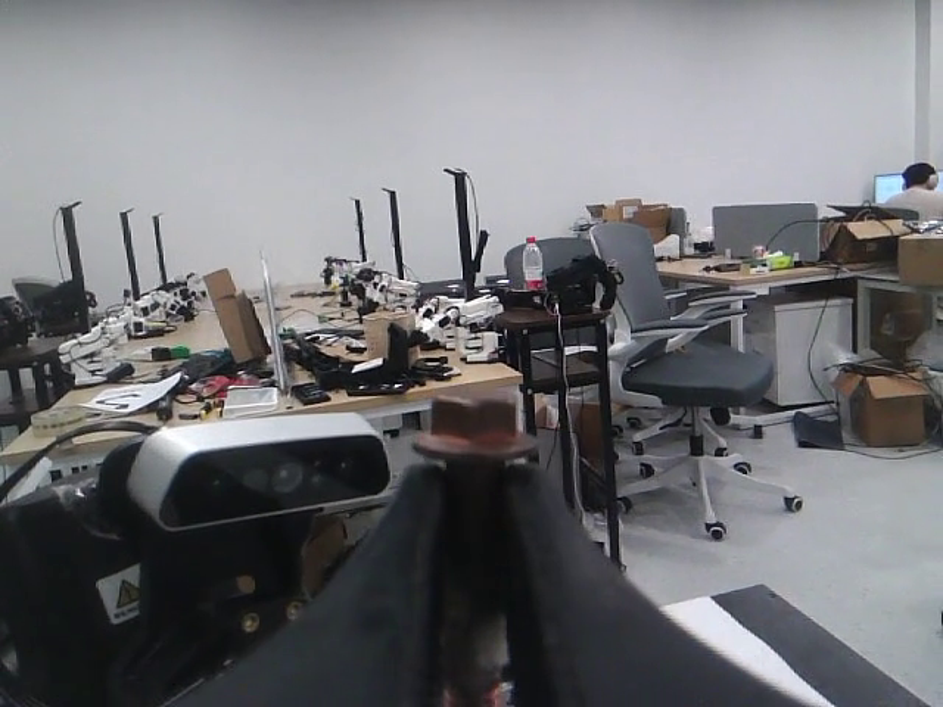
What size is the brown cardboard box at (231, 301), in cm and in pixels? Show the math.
Physical size ≈ 28.3 cm
Opposite edges: (219, 269), (253, 359)
Apparent size = √((253 - 219)² + (359 - 269)²) = 96 px
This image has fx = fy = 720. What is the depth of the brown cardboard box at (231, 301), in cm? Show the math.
Depth = focal length × physical size / apparent size = 720 × 28.3 / 96 = 212.2 cm
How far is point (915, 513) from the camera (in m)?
2.395
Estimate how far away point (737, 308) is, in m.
3.007
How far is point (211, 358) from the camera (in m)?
2.185
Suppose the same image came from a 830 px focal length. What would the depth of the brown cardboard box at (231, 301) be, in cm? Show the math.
Depth = focal length × physical size / apparent size = 830 × 28.3 / 96 = 244.7 cm
